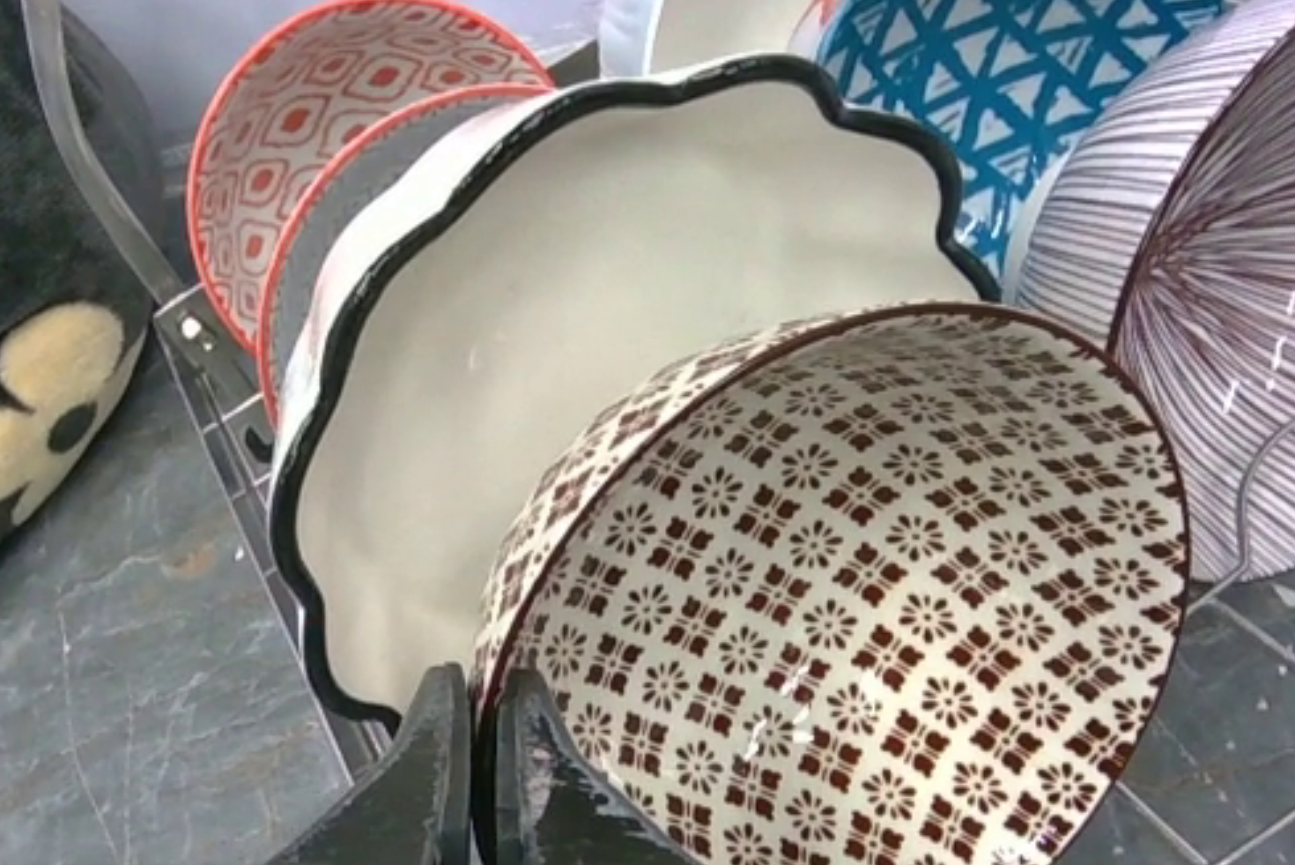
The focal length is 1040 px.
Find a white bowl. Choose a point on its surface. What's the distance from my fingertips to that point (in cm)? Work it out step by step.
Where the fingertips would meet: pixel (490, 671), depth: about 14.9 cm
White bowl: pixel (606, 228), depth: about 15.0 cm
Ahead = object depth - fingertip depth = 15.0 - 14.9 = 0.1 cm
Right of the fingertips: about 1.7 cm
Down from the fingertips: about -6.4 cm
Distance = sqrt(ahead^2 + right^2 + down^2) = sqrt(0.1^2 + 1.7^2 + (-6.4)^2) = 6.6 cm
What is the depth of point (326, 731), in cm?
30.9
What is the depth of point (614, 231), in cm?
15.0
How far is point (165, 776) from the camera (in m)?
0.321
